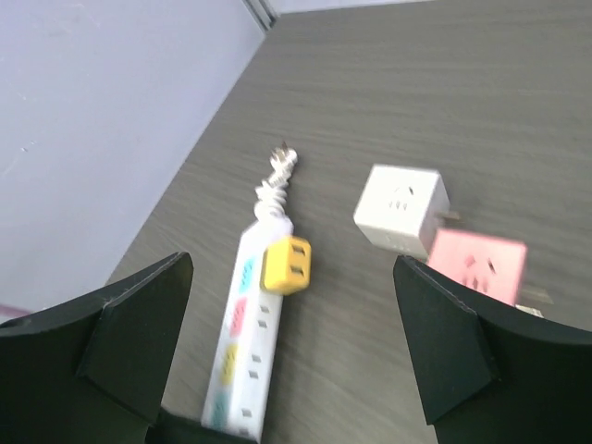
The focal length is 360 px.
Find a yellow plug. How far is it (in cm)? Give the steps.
Pixel: (287, 267)
Edges: (284, 294), (288, 236)
Span in pixels = √((288 - 284)² + (294 - 236)²) = 58 px
Real span ≈ 5.2 cm
Depth = focal length · real span / span in pixels = 360 · 5.2 / 58 = 32.3 cm
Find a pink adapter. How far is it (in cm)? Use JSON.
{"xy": [484, 263], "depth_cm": 24.6}
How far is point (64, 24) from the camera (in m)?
0.465
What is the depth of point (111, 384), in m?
0.089
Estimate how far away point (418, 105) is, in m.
0.407
